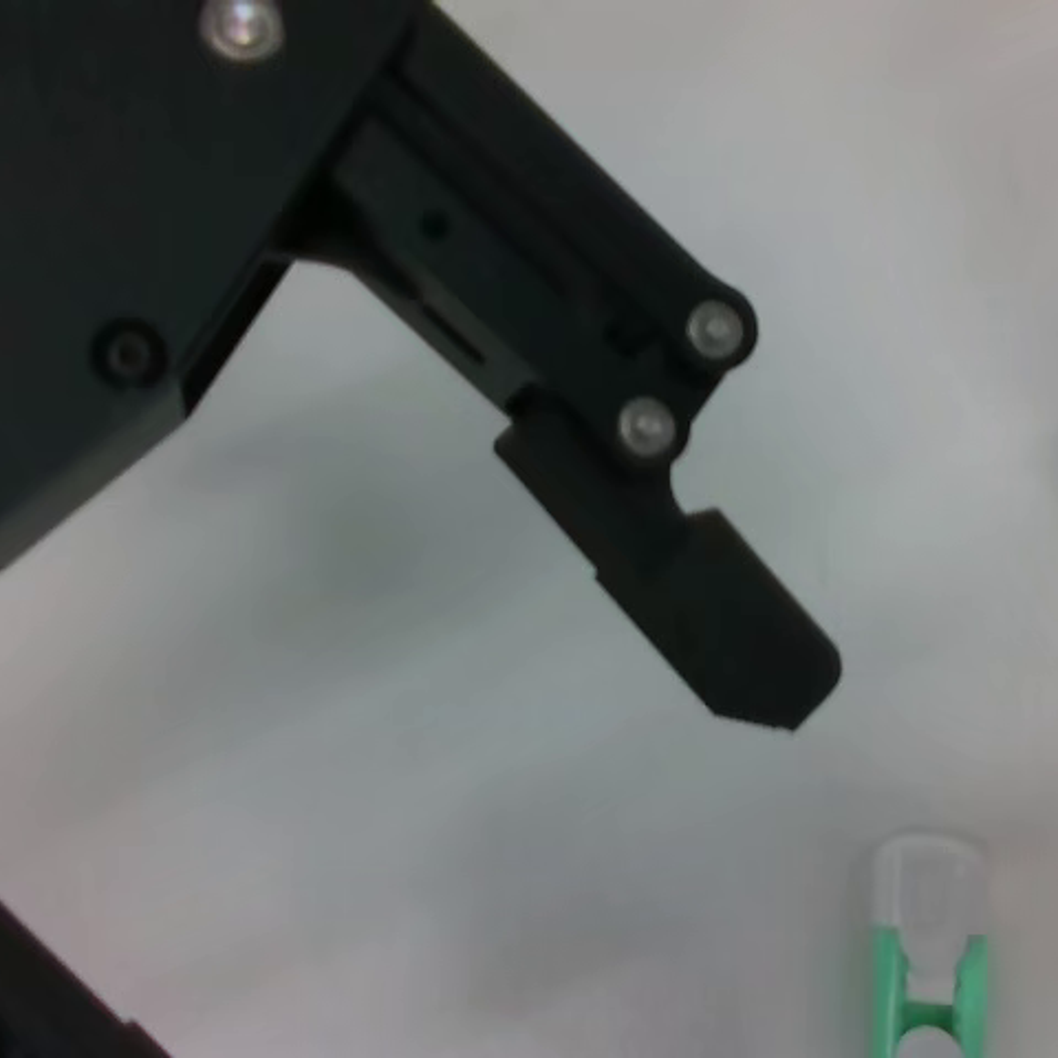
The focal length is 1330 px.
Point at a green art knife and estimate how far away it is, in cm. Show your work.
Pixel: (926, 970)
Edge pixels: (873, 945), (988, 945)
Span in pixels = 988 - 873 = 115 px
True span ≈ 1.5 cm
Distance from the camera = focal length · true span / span in pixels = 1330 · 1.5 / 115 = 17.3 cm
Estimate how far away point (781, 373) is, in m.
0.212
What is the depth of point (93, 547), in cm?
21.5
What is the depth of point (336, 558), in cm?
21.1
